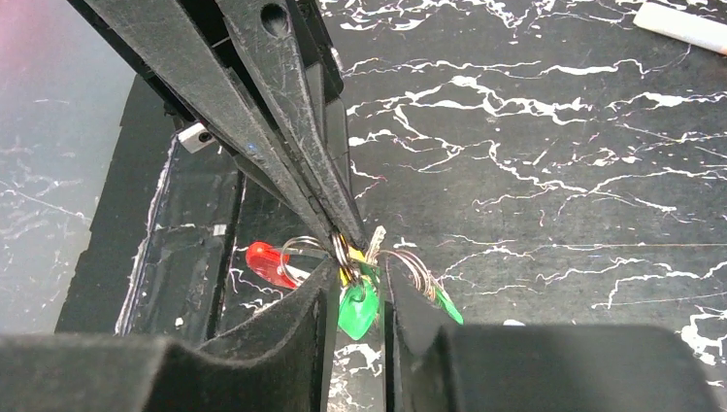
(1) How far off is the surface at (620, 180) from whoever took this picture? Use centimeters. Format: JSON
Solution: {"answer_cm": 30.6}
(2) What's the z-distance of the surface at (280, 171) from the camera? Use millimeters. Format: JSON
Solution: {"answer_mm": 139}
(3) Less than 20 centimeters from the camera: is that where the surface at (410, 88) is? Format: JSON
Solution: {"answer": false}
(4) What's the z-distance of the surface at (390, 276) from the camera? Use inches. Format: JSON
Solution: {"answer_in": 4.7}
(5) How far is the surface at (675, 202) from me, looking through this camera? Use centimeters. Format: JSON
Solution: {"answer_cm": 29.3}
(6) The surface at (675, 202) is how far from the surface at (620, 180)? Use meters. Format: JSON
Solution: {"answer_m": 0.039}
